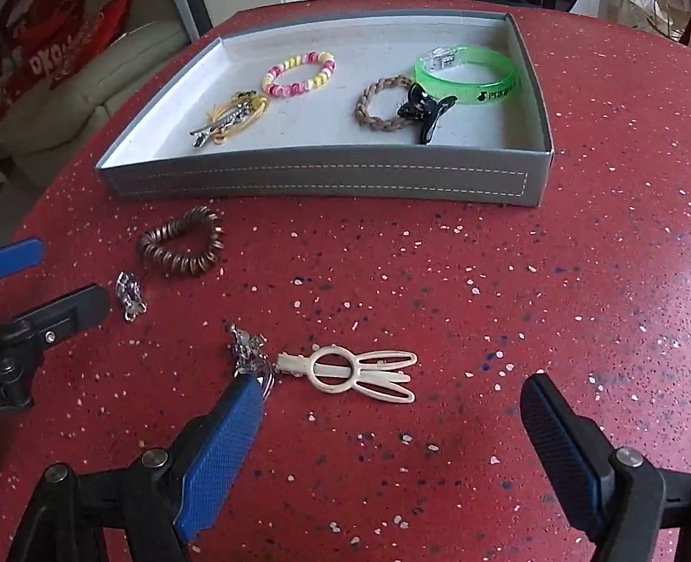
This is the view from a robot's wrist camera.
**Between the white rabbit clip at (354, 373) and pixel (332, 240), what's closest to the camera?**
white rabbit clip at (354, 373)

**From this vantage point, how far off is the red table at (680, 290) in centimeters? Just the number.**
13.3

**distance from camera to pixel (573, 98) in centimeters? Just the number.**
22.2

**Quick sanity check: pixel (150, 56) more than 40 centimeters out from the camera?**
yes

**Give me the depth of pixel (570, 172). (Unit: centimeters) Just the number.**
18.4

